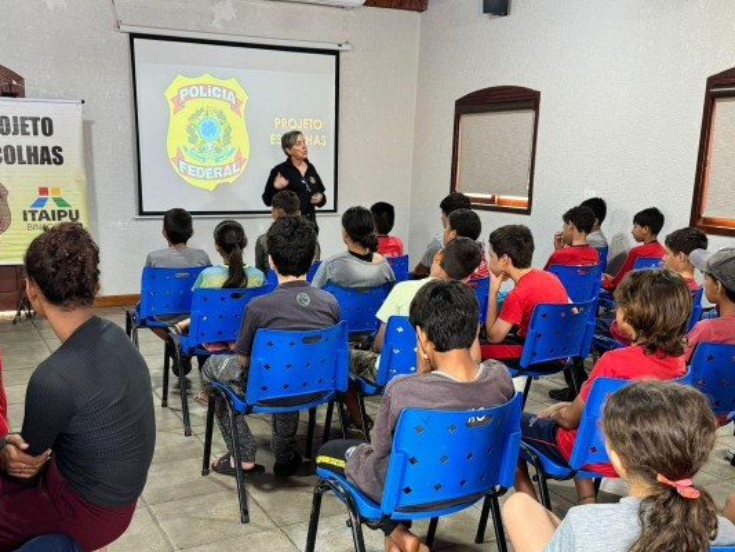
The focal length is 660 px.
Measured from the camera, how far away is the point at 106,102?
603 centimetres

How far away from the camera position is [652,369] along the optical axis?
6.94 ft

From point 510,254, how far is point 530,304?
0.26m

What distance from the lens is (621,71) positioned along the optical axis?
214 inches

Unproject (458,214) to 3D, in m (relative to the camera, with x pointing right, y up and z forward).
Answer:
(0.54, 0.37, 3.97)

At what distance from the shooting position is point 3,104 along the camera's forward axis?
5411mm

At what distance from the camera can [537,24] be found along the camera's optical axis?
20.0ft

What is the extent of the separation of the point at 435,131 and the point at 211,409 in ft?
17.3

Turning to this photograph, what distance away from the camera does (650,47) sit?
520cm

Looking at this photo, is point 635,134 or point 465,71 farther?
point 465,71

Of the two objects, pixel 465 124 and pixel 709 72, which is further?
pixel 465 124

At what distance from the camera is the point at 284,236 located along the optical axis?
264 centimetres

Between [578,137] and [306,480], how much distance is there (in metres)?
4.17

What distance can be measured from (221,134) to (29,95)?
1771mm

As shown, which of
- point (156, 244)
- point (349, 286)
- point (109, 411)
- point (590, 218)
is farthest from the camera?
point (156, 244)

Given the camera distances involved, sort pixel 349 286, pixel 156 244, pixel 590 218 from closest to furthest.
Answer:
pixel 349 286 → pixel 590 218 → pixel 156 244

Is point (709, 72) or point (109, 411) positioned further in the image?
point (709, 72)

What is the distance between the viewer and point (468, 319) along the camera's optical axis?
1856 millimetres

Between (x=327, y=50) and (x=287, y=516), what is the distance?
18.0 feet

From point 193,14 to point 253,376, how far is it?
4899mm

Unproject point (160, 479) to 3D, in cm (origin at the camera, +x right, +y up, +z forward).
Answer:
(-93, -91, 291)

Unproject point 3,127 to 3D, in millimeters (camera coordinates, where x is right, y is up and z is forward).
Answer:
(-3098, 1261, 5446)

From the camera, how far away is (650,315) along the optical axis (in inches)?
83.4
